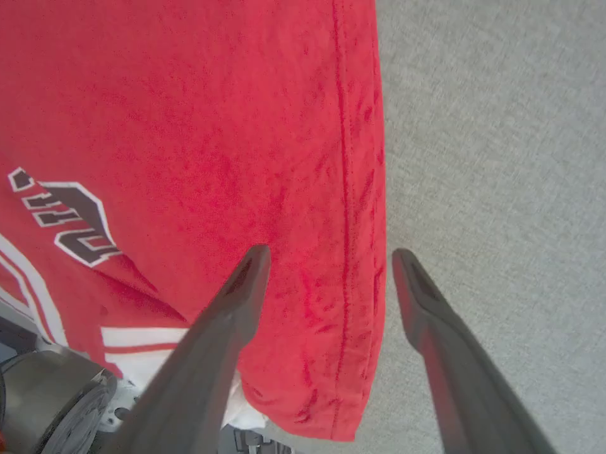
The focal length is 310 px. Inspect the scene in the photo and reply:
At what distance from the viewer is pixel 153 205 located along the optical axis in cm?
17.2

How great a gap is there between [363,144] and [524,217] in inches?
3.93

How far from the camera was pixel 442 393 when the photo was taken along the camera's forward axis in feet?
0.222

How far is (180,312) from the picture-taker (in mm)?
174

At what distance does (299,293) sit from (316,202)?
0.053m

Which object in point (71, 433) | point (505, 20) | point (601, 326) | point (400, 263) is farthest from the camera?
point (71, 433)

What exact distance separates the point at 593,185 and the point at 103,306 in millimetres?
283

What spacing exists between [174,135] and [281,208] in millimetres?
68

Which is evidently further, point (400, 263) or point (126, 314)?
point (126, 314)

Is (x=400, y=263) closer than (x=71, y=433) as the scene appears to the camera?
Yes

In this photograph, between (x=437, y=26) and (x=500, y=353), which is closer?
(x=437, y=26)

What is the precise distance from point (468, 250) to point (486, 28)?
116 millimetres

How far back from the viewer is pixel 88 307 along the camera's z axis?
0.609 feet

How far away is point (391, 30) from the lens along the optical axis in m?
0.152

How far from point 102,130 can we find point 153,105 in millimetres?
31

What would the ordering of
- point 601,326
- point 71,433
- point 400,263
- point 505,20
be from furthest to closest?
1. point 71,433
2. point 601,326
3. point 505,20
4. point 400,263

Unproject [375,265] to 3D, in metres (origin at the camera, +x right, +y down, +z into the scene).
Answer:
(0.041, 0.021, 0.172)

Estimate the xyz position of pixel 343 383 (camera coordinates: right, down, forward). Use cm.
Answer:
(2.5, 9.5, 18.8)

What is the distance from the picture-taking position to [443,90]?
155 mm

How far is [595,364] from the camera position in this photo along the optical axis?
7.26 inches

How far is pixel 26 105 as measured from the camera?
0.167 meters

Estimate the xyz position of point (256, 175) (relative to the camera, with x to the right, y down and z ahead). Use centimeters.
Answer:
(-2.4, -2.7, 16.6)

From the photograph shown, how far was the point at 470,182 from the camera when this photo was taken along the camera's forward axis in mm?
163
